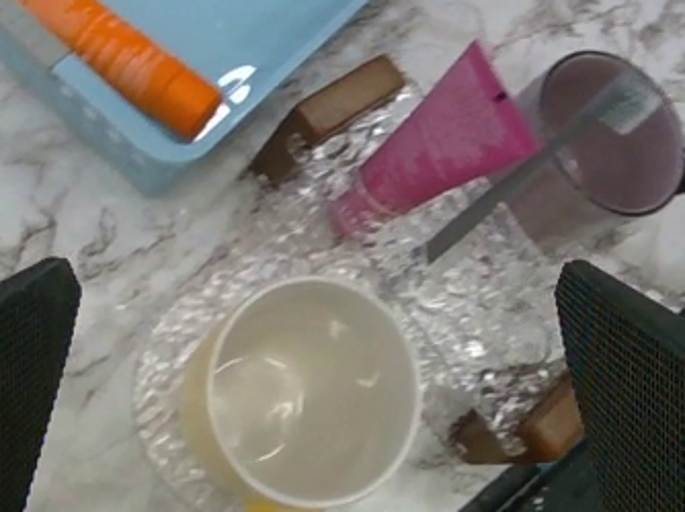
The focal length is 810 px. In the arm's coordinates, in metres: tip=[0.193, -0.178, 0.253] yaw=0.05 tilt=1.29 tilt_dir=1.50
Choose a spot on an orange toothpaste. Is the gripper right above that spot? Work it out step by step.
Orange toothpaste: pixel (150, 76)
Spot straight below the gripper: (132, 416)
Offset right in the picture ≈ -0.011 m (measured parallel to the ground, though from here the point appears right of the landing spot)
Offset up in the picture ≈ 0.153 m
Picture right, in the arm's axes = (cos(yaw), sin(yaw)) = (cos(0.05), sin(0.05)) = (0.999, 0.050)
Picture up, in the arm's axes = (-sin(yaw), cos(yaw)) = (-0.050, 0.999)
Move = offset right × picture right + offset up × picture up = -0.011 × (0.999, 0.050) + 0.153 × (-0.050, 0.999) = (-0.019, 0.152) m
New position = tip + move = (0.193, -0.178) + (-0.019, 0.152) = (0.174, -0.026) m
Distance to move = √((-0.019)² + 0.152²) = 0.153 m
Lined up (within 0.02 m)? 0.153 ≥ 0.02, so no
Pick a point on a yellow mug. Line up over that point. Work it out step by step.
Yellow mug: pixel (300, 394)
Spot straight below the gripper: (132, 416)
Offset right in the picture ≈ 0.077 m
Offset up in the picture ≈ 0.014 m
Picture right, in the arm's axes = (cos(yaw), sin(yaw)) = (cos(0.05), sin(0.05)) = (0.999, 0.050)
Picture up, in the arm's axes = (-sin(yaw), cos(yaw)) = (-0.050, 0.999)
Move = offset right × picture right + offset up × picture up = 0.077 × (0.999, 0.050) + 0.014 × (-0.050, 0.999) = (0.076, 0.018) m
New position = tip + move = (0.193, -0.178) + (0.076, 0.018) = (0.269, -0.160) m
Distance to move = √(0.076² + 0.018²) = 0.078 m
Lined up before the move (within 0.02 m)? 0.078 ≥ 0.02, so no
